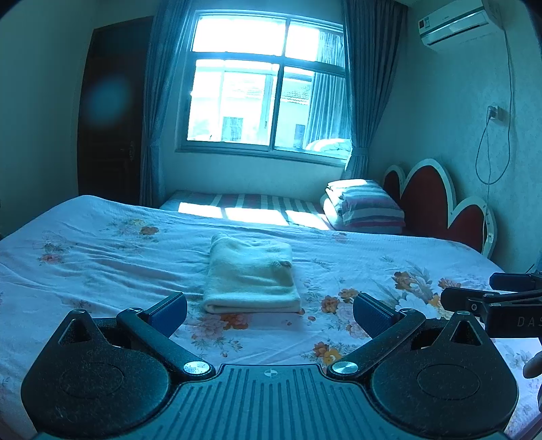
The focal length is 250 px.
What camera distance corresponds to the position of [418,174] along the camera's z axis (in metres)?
1.656

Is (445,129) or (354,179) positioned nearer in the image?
(445,129)

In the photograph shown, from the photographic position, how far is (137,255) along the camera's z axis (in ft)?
1.871

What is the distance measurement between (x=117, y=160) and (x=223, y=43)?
4.979ft

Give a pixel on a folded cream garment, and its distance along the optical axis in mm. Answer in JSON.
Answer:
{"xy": [253, 275], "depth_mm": 517}

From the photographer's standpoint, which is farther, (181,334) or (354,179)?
(354,179)

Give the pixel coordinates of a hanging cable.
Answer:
(509, 135)

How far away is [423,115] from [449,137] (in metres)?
0.391

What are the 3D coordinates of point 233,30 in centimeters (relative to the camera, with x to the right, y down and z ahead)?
(-34.7, -191.1, 178.0)

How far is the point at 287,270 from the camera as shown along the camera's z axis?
1.731 ft

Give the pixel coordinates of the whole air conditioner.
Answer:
(455, 21)

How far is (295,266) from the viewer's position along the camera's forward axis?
629 millimetres

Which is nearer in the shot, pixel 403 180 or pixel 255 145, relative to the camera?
pixel 403 180

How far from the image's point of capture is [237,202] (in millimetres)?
2079

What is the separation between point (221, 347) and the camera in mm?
370

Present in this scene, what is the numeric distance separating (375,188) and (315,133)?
82.5cm

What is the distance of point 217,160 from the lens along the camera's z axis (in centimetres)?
217.0

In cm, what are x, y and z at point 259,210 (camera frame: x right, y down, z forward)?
(-7.8, -18.2, 191.5)

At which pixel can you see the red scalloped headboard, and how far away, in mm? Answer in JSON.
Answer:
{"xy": [436, 202], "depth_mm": 1447}

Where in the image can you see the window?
(267,91)

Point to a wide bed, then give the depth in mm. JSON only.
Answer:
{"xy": [102, 257], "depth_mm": 528}

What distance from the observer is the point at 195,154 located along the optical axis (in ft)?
6.992

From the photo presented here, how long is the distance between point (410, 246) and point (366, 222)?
816 mm
